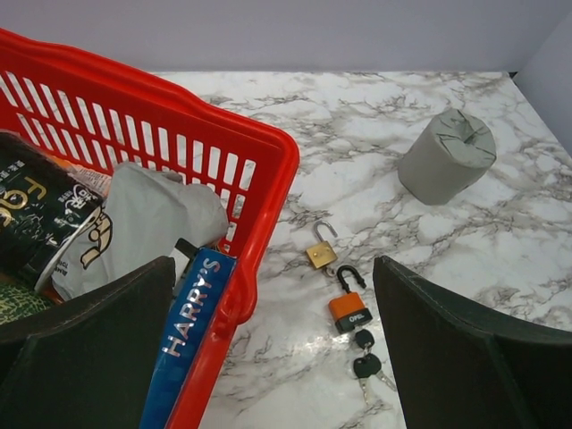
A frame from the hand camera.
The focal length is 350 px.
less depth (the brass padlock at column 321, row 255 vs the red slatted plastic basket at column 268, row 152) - The red slatted plastic basket
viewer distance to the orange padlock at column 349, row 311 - 441mm
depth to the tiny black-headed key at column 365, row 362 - 431mm
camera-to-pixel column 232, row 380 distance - 400mm
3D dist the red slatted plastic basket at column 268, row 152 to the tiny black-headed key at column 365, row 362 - 297mm
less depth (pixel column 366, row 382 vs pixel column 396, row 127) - Pixel column 366, row 382
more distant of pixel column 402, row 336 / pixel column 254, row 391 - Pixel column 254, row 391
